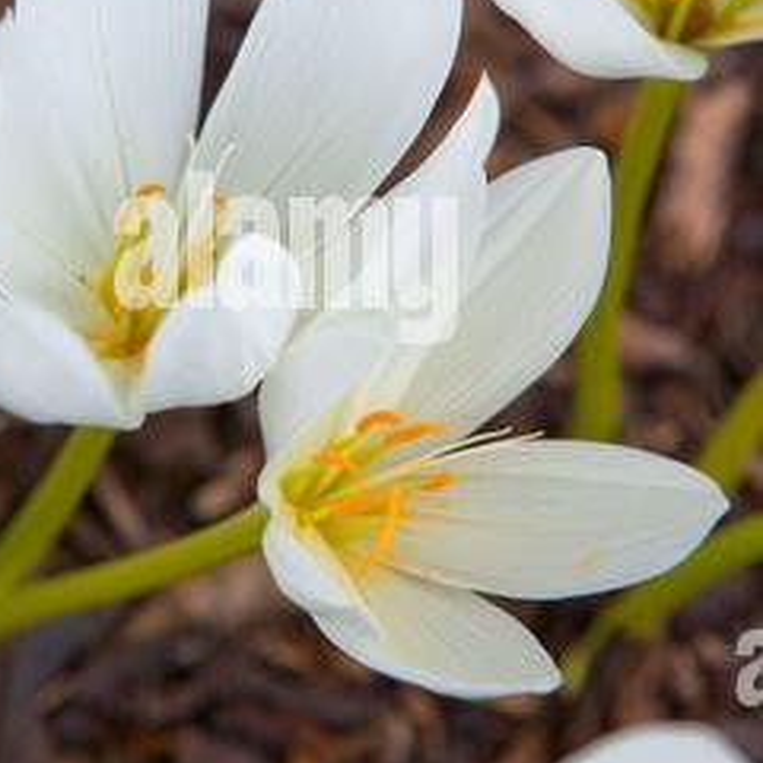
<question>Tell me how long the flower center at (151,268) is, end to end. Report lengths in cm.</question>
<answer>Around 2.0 cm, longest side.</answer>
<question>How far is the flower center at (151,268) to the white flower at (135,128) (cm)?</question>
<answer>I get 1.5 cm.</answer>
